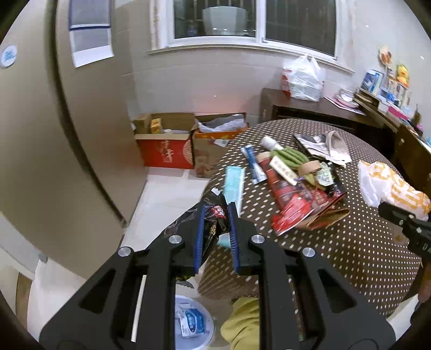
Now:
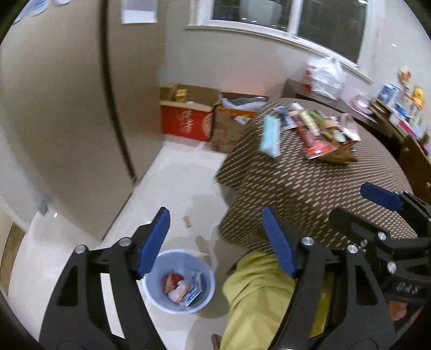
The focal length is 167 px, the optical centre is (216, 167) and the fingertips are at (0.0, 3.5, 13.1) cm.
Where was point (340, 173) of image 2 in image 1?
[325, 235]
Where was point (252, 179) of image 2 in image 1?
[214, 262]
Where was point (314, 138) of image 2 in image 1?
[290, 193]
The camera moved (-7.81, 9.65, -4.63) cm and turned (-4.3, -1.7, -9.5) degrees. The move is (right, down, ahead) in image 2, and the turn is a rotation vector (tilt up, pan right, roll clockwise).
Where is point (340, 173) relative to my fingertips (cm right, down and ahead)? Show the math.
Same point in image 1: (325, 235)
Lens distortion: too large to triangulate
Depth ≈ 24.0 cm
Right of the camera ≈ 22.4 cm
Down from the camera ≈ 1.1 cm
Offset = (right, down, depth) − fingertips = (22.4, 1.1, 24.0) − (0.0, 3.5, 13.1) = (22.4, -2.4, 10.9) cm
If I closed now, would that point be between the fingertips? no
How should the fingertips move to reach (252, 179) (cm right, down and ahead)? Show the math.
Same point in image 1: (214, 262)
Lens distortion: too large to triangulate
Depth ≈ 26.9 cm
Right of the camera = (x − centre x) × depth ÷ focal length = (252 − 216) × 26.9 ÷ 167 = 5.8 cm
Down from the camera = (y − centre y) × depth ÷ focal length = (179 − 167) × 26.9 ÷ 167 = 1.9 cm
Offset = (right, down, depth) − fingertips = (5.8, 1.9, 26.9) − (0.0, 3.5, 13.1) = (5.8, -1.6, 13.8) cm
If I closed now, would that point be between the fingertips? no
